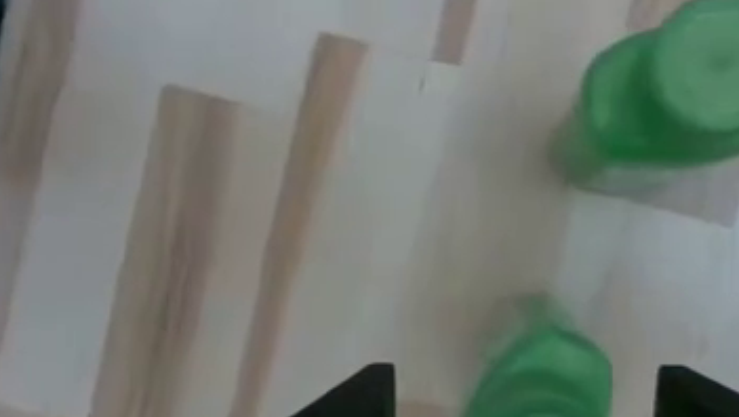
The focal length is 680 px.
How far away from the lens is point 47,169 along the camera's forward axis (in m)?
0.228

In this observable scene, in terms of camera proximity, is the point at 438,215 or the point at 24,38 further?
the point at 24,38

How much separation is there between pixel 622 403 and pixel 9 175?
0.659 feet

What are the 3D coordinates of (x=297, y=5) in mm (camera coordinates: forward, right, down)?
(215, -20, -60)

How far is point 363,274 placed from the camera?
0.207 meters

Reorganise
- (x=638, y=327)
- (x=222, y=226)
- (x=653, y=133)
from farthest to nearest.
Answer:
(x=222, y=226)
(x=638, y=327)
(x=653, y=133)

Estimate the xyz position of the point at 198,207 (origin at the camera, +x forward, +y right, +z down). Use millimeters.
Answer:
(218, -51, 0)

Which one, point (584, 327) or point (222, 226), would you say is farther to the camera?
point (222, 226)

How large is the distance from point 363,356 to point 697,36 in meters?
0.138

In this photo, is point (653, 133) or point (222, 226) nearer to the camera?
point (653, 133)

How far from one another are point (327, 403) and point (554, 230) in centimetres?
12.5

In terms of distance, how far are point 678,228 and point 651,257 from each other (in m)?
0.012

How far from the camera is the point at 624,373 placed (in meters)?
0.190

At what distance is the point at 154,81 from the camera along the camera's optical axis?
222 millimetres

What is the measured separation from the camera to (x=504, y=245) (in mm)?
199

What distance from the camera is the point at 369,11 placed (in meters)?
0.211

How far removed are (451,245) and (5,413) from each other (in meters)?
0.151

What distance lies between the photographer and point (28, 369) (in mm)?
226

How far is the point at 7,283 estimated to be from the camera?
9.00 inches

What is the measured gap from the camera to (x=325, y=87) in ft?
0.696

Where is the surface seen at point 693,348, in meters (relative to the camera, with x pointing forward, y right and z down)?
(0.187, 0.095, 0.041)

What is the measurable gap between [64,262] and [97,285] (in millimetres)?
13

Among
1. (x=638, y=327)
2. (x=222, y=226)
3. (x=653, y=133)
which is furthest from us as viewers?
(x=222, y=226)
